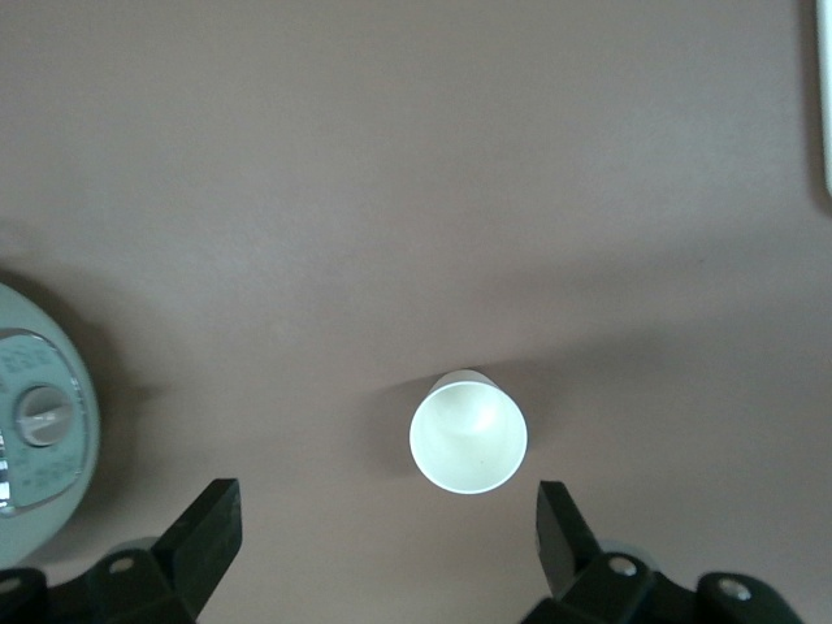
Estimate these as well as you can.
Side offset from my fingertips to the cup?
0.050 m right
Looking down the gripper's axis, how far ahead of the tips is the cup?
about 0.239 m
